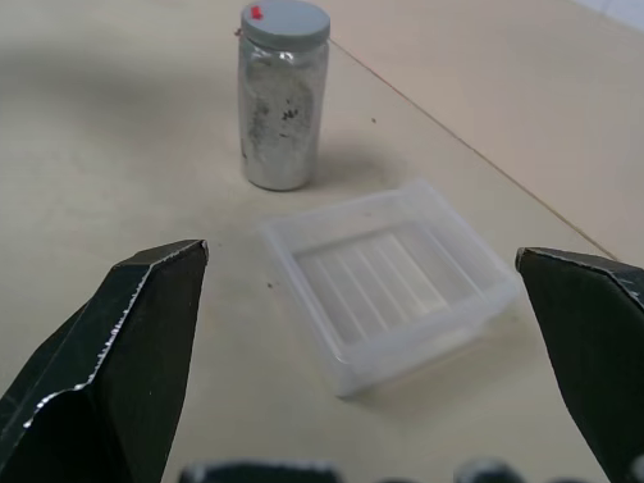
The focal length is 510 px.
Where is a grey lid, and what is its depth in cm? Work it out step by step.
Position in the image: (288, 24)
Endpoints: (243, 19), (329, 30)
Apparent span = √((329 − 243)² + (30 − 19)²) = 87 px
Real span ≈ 4.9 cm
Distance = focal length × real span ÷ apparent span = 510 × 4.9 ÷ 87 = 28.7 cm
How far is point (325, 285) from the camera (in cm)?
28.4
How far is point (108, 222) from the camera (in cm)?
30.4
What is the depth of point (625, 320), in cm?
7.1
